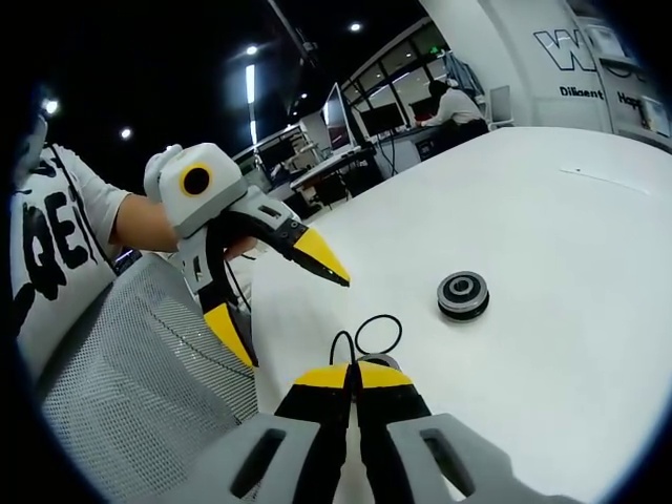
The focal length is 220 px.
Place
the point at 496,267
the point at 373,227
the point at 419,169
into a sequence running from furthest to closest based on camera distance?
the point at 419,169, the point at 373,227, the point at 496,267

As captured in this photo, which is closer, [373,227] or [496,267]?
[496,267]

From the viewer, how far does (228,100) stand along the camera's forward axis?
240.4 cm

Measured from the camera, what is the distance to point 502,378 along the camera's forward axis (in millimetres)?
98

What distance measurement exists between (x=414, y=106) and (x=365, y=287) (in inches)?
120.69

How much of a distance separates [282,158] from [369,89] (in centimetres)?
204.3

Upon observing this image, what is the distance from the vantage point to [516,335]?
0.115 meters

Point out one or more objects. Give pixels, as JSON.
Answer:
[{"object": "black rubber ring", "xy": [338, 348]}, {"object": "loose rubber ring", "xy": [378, 334]}]

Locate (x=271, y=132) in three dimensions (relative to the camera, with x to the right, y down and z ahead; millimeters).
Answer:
(-1590, -2696, 4025)

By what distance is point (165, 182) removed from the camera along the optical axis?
0.399 feet

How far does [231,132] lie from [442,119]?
3.735 meters

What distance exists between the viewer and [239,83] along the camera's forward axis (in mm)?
2158

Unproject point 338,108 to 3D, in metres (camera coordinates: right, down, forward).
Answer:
(-0.025, -0.505, 0.626)

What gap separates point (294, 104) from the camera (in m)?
0.731

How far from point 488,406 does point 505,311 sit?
7.6cm

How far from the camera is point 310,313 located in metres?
0.249

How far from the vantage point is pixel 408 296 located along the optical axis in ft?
0.664

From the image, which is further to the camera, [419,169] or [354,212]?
[419,169]
